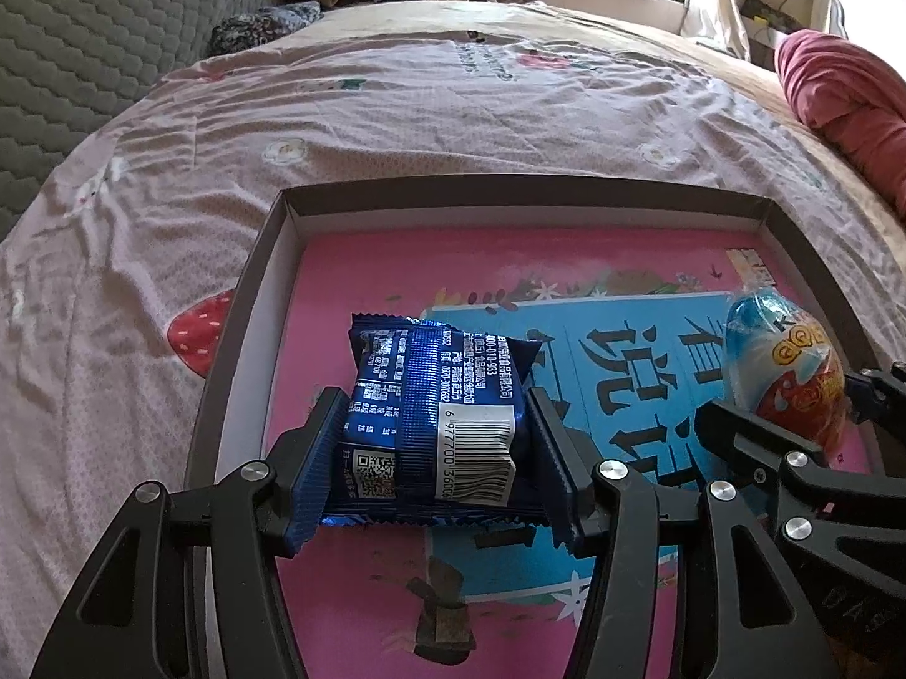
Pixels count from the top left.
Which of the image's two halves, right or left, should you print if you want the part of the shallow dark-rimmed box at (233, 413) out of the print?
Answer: Right
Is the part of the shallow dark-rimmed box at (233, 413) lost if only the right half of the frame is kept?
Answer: Yes
